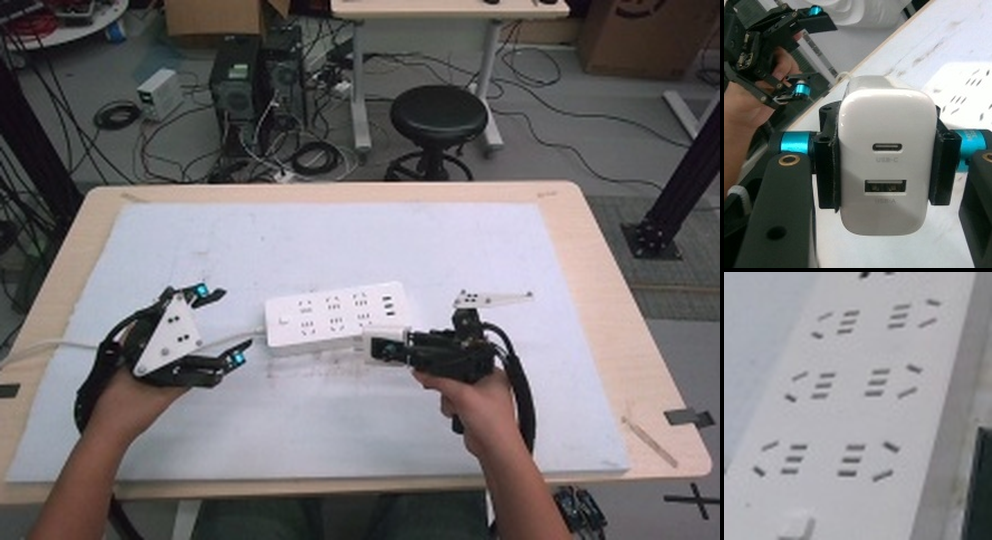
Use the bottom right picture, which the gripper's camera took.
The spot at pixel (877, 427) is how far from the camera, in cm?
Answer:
Its depth is about 24.7 cm.
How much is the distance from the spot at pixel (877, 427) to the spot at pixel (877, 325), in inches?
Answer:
Roughly 2.5 in.
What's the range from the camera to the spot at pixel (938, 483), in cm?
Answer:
Its depth is about 23.6 cm.
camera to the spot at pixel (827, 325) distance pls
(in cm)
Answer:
Close to 30.5 cm.
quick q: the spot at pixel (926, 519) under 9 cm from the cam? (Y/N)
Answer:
N
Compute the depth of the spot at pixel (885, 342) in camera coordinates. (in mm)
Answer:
Maybe 282 mm.
